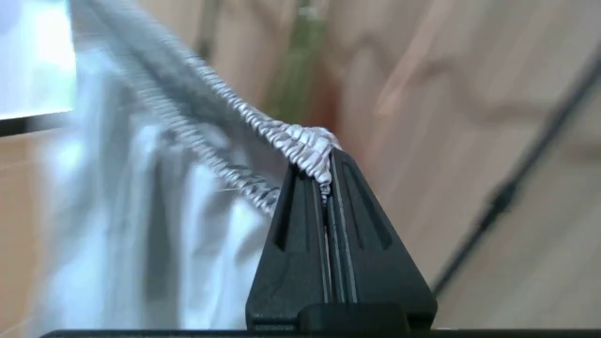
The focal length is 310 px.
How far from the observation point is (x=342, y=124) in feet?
2.392

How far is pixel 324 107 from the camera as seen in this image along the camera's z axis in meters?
0.735
